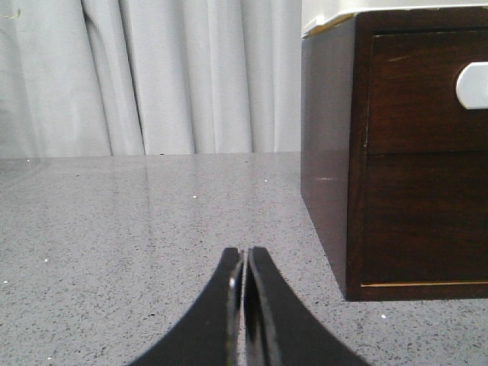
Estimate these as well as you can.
### Once the photo is flipped left to right, which side of the frame holds the white handle, left or right?
left

### If the white handle were removed, would the number of items to the right of the gripper, from the camera's view, go down?
yes

